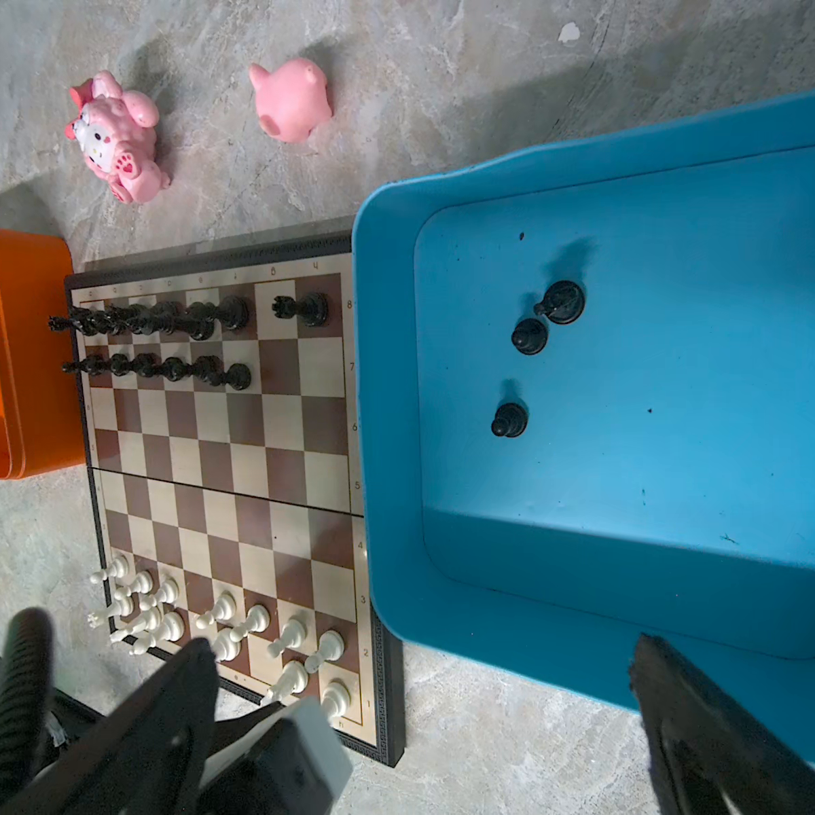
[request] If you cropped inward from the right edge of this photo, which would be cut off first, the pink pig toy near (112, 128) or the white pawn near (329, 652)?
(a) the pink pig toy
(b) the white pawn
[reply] b
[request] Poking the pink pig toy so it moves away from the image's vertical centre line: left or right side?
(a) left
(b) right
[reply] b
